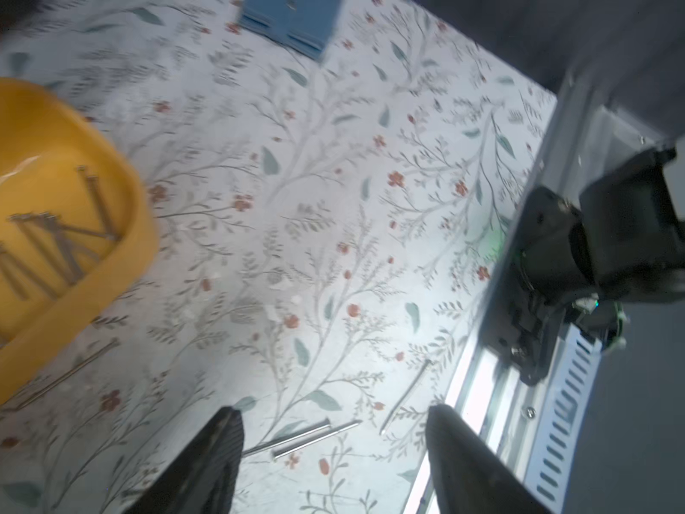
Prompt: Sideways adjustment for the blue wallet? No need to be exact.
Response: left: 4 cm

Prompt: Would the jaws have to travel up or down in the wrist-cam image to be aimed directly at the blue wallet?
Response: up

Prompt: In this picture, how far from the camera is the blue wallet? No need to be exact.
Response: 33 cm

